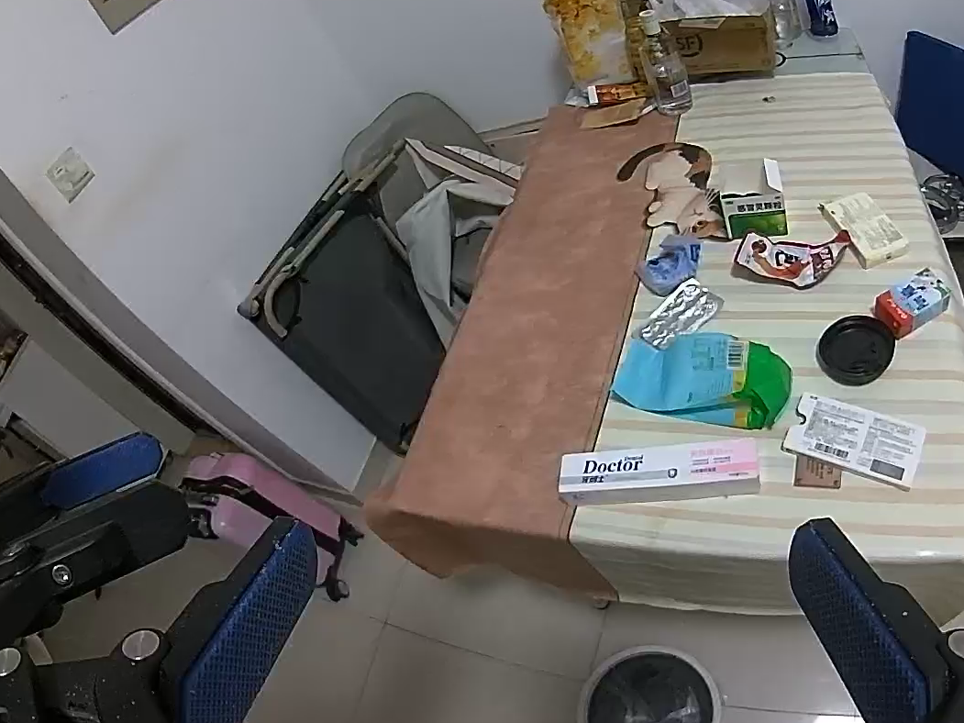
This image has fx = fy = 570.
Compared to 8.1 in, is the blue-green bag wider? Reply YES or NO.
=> NO
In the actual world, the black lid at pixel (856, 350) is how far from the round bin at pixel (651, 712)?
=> Just about 33.5 in.
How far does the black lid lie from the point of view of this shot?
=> It's about 22.6 in away.
